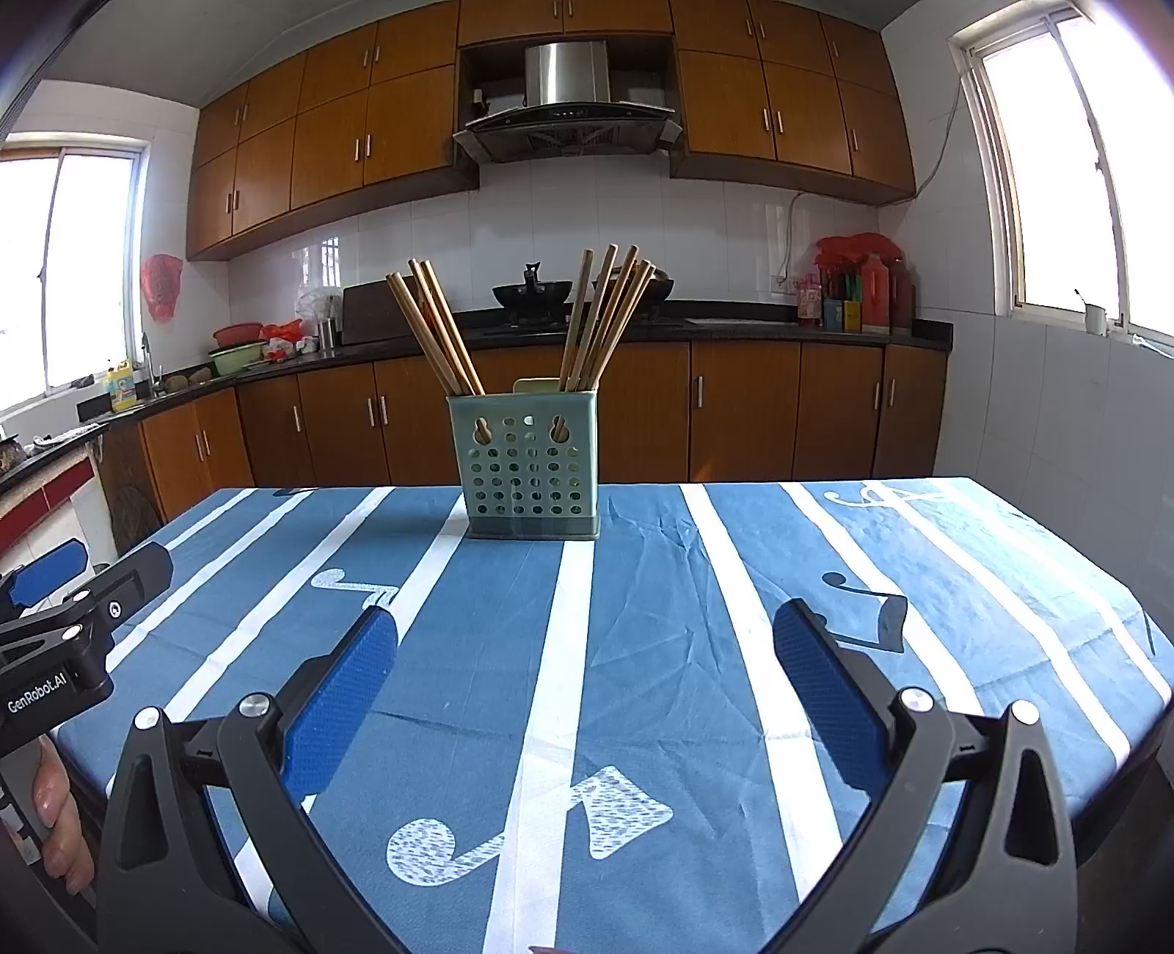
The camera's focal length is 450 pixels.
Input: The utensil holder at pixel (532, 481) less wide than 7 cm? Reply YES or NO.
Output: NO
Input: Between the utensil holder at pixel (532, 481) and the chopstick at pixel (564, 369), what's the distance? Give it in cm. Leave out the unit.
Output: 10.8
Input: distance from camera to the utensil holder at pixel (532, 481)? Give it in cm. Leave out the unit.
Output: 41.2
